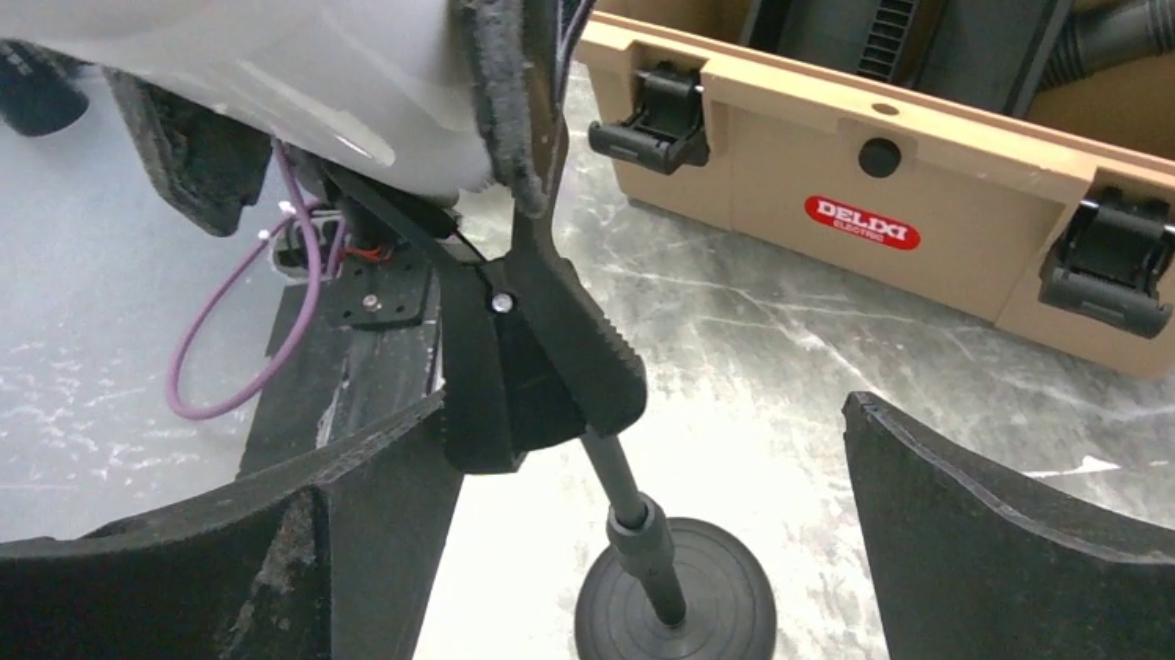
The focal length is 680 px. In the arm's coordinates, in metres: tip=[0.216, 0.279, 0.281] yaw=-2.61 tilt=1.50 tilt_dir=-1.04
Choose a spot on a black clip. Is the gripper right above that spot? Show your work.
Black clip: pixel (655, 140)
Spot straight below the gripper: (652, 407)
Gap right in the image ≈ -0.014 m
Gap up in the image ≈ 0.240 m
Image right, in the arm's axes = (cos(yaw), sin(yaw)) = (cos(-2.61), sin(-2.61)) = (-0.862, -0.507)
Image up, in the arm's axes = (-sin(yaw), cos(yaw)) = (0.507, -0.862)
Move = gap right * image right + gap up * image up = -0.014 * (-0.862, -0.507) + 0.240 * (0.507, -0.862) = (0.134, -0.200) m
Target = tip + move = (0.216, 0.279) + (0.134, -0.200) = (0.350, 0.079) m
Length of the move = sqrt(0.134^2 + (-0.200)^2) = 0.241 m
Lined up (within 0.02 m)? 0.241 >= 0.02, so no
